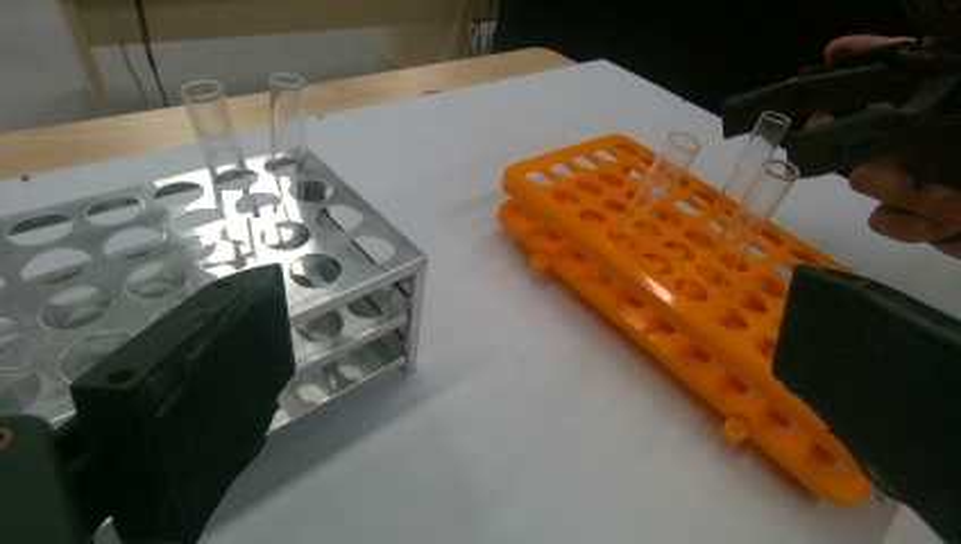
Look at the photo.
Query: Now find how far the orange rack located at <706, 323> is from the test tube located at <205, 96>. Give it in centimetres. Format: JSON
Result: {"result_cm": 23.4}
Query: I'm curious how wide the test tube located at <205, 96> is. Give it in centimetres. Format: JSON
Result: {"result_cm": 1.4}
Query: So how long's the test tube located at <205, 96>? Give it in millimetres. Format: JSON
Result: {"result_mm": 40}
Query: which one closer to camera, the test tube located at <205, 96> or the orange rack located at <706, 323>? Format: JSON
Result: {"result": "test tube"}
